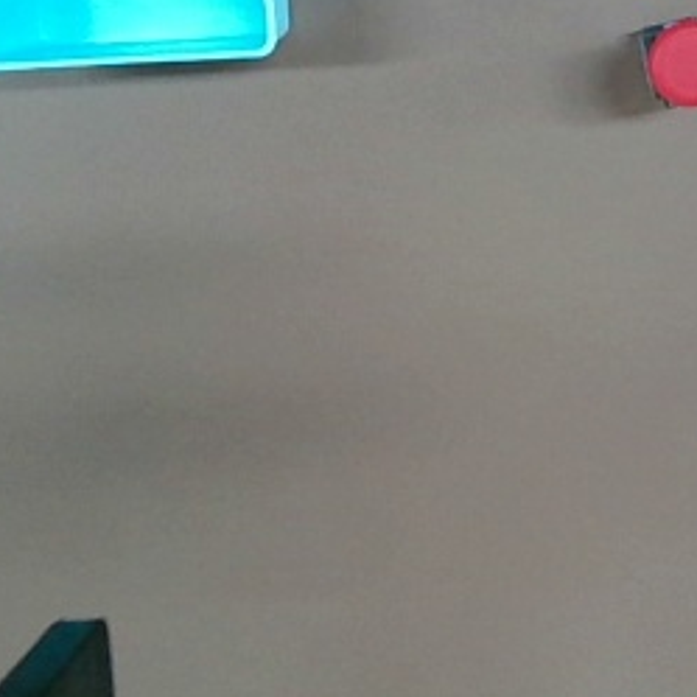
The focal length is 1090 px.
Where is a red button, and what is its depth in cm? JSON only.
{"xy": [695, 51], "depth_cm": 48.4}
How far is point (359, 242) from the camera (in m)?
0.574
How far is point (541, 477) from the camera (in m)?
0.600
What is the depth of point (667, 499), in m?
0.603
